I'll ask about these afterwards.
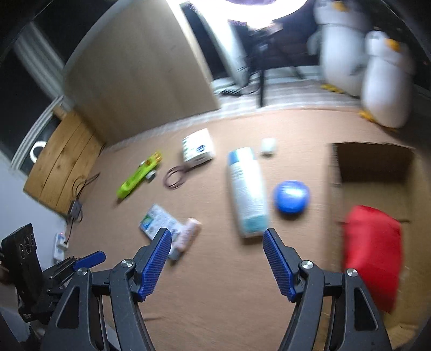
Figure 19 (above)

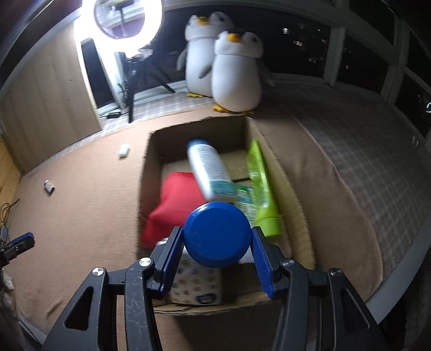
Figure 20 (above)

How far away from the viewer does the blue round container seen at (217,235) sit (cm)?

approximately 10.8cm

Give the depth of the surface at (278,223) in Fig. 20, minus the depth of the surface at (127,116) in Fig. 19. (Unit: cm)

-33.4cm

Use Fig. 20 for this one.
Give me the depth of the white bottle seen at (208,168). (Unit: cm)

approximately 21.1cm

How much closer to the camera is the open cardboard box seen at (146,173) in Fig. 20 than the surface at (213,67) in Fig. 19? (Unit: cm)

22.1cm

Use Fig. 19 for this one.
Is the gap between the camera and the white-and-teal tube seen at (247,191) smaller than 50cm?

yes

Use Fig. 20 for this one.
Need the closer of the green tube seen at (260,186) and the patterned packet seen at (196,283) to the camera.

the patterned packet

